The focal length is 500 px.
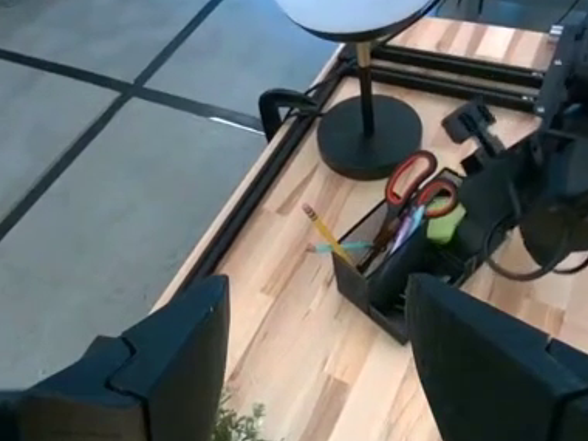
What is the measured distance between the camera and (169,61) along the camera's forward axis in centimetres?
238.1

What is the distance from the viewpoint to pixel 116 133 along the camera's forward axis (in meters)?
2.130

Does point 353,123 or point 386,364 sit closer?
point 386,364

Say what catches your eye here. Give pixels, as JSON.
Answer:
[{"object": "yellow pencil", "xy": [322, 228]}]

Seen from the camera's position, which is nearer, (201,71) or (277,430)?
(277,430)

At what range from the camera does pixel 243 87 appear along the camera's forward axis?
2.186 metres

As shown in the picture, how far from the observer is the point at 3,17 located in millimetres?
2885

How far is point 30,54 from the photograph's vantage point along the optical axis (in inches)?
102.11

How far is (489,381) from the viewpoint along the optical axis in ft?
0.244

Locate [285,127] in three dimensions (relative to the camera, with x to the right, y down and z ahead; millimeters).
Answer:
(-14, -147, 794)

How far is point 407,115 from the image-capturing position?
0.745m

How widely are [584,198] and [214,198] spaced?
1554 millimetres

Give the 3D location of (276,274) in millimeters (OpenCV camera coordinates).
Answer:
(-24, 70, 652)

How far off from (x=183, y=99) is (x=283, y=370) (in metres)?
1.832

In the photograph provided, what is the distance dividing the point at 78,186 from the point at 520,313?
5.974 feet

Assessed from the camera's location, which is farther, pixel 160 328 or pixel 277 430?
pixel 277 430

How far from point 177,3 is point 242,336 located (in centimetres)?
251.4

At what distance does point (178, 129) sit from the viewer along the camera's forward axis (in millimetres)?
2092
